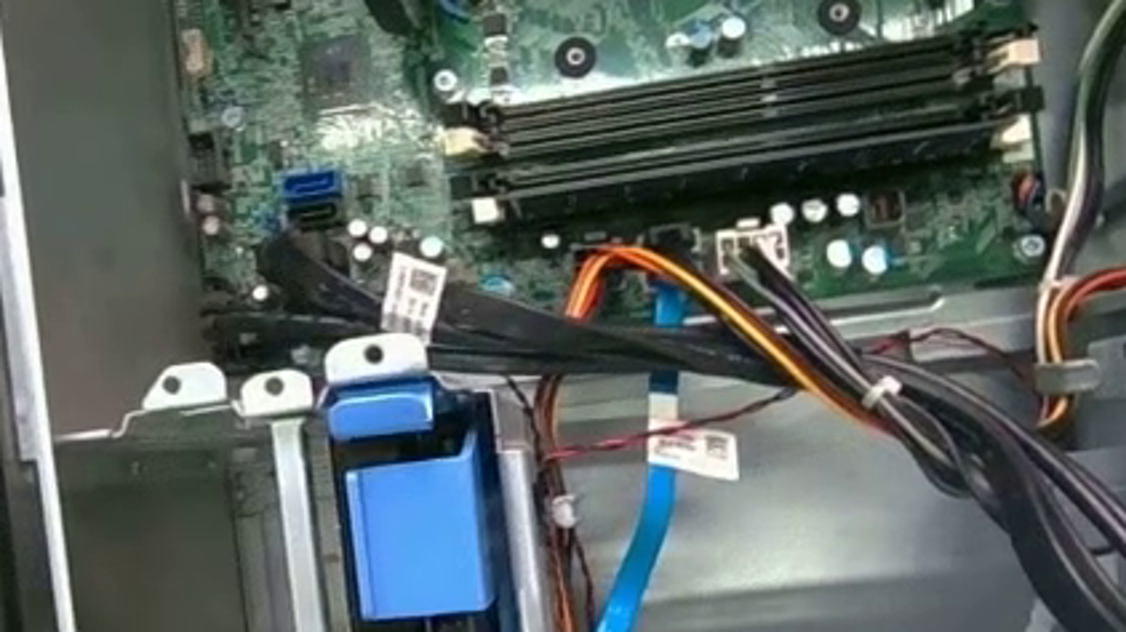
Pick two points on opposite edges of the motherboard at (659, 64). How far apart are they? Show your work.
Actual size ~ 24.1 cm
Edge pixels: (182, 64), (1033, 64)
Size in pixels = 1033 - 182 = 851 px
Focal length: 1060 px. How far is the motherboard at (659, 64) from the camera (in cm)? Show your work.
Distance = focal length * actual size / size in pixels = 1060 * 24.1 / 851 = 30.0 cm
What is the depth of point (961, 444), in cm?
24.4
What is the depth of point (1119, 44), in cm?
28.4
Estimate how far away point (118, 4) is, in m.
0.28
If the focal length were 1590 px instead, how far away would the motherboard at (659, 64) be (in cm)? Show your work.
Distance = focal length * actual size / size in pixels = 1590 * 24.1 / 851 = 45.0 cm
